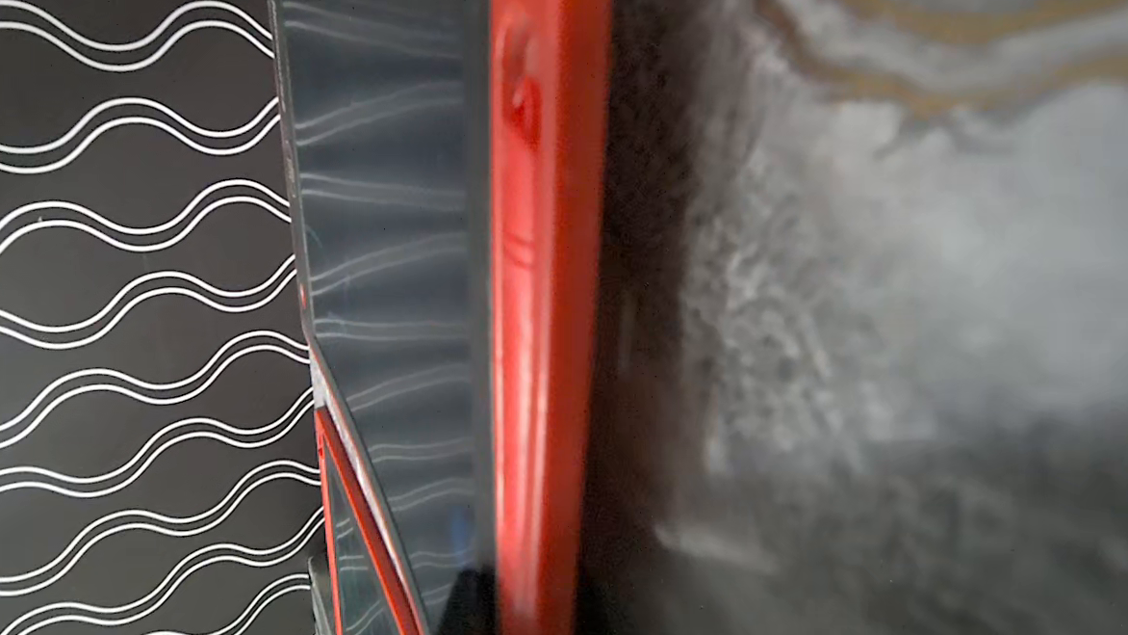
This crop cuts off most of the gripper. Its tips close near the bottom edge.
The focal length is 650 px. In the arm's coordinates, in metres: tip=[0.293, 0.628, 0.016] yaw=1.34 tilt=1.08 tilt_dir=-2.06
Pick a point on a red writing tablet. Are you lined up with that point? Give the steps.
Red writing tablet: pixel (548, 233)
Going straight down, the gripper lands at: (570, 596)
Offset right in the picture ~ 0.017 m (measured parallel to the ground, though from here the point appears left of the landing spot)
Offset up in the picture ~ 0.057 m
Picture right, in the arm's axes = (cos(yaw), sin(yaw)) = (cos(1.34), sin(1.34)) = (0.229, 0.973)
Picture up, in the arm's axes = (-sin(yaw), cos(yaw)) = (-0.973, 0.229)
Move = offset right * picture right + offset up * picture up = 0.017 * (0.229, 0.973) + 0.057 * (-0.973, 0.229) = (-0.052, 0.030) m
Target = tip + move = (0.293, 0.628) + (-0.052, 0.030) = (0.241, 0.658) m
Distance to move = sqrt((-0.052)**2 + 0.030**2) = 0.060 m
Lined up (within 0.02 m)? 0.060 >= 0.02, so no
